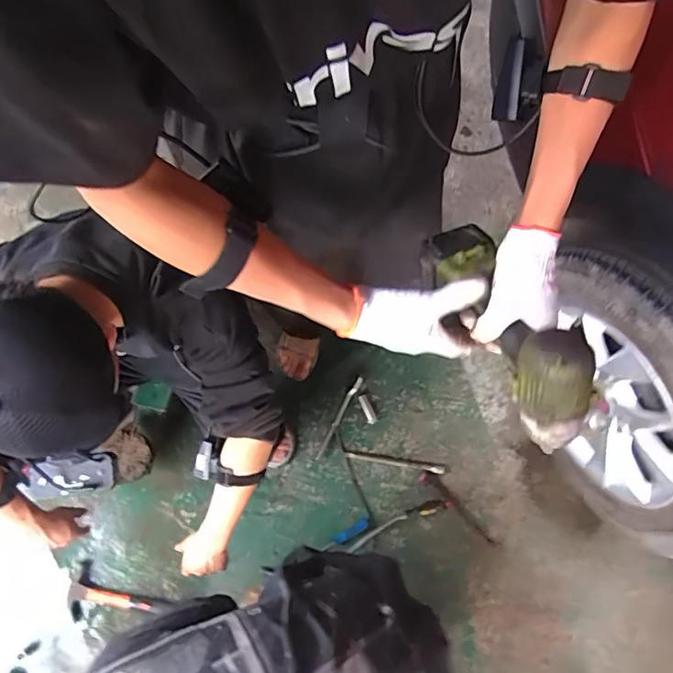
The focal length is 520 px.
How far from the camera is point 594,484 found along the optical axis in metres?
1.150

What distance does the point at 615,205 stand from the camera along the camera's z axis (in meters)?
0.767

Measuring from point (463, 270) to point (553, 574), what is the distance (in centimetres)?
99.1

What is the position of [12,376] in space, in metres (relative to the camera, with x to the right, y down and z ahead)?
(-0.319, 0.039, 0.510)

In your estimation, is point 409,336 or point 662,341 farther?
point 662,341

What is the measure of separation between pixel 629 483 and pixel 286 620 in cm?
70.4

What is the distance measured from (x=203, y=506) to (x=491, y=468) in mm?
725

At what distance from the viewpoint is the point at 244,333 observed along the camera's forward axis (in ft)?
2.665

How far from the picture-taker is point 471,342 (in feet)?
1.775

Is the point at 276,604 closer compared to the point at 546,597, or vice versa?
the point at 276,604

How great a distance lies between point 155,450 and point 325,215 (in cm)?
81.4

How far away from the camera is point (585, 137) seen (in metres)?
0.456

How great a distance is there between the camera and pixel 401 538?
1.246m

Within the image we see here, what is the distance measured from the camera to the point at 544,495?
128.2cm

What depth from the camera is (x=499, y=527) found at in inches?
49.59

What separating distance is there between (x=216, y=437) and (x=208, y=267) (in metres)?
0.514

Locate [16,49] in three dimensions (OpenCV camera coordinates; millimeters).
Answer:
(-134, -120, 217)

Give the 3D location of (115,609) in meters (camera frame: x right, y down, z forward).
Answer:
(-0.522, 0.646, 1.229)

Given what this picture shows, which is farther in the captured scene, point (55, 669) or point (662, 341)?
point (55, 669)

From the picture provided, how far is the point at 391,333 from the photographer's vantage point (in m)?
0.514

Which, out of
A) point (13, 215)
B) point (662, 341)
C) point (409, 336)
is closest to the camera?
point (409, 336)

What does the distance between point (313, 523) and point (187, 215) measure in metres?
1.014

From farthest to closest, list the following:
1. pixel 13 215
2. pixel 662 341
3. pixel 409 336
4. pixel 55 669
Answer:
pixel 13 215 > pixel 55 669 > pixel 662 341 > pixel 409 336
